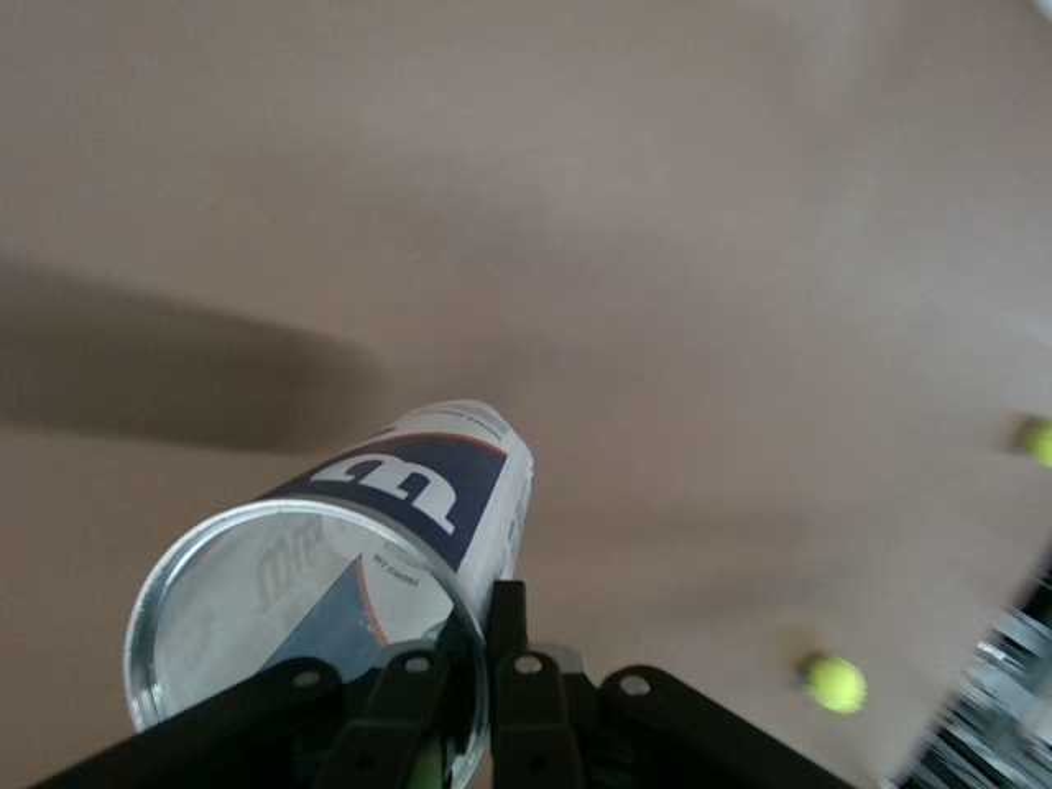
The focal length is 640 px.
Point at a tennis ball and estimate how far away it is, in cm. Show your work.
Position in the image: (834, 678)
Edge pixels: (822, 705), (844, 660)
Span in the image = √((844 - 822)² + (705 - 660)²) = 50 px
Real span ≈ 6.8 cm
Distance from the camera = focal length · real span / span in the image = 640 · 6.8 / 50 = 87.0 cm
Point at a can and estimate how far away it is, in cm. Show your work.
Position in the image: (433, 513)
Edge pixels: (177, 543), (488, 597)
Span in the image = √((488 - 177)² + (597 - 543)²) = 316 px
Real span ≈ 7.1 cm
Distance from the camera = focal length · real span / span in the image = 640 · 7.1 / 316 = 14.4 cm
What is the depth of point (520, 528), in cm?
23.4
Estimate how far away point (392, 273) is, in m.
0.370
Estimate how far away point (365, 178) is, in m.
0.341
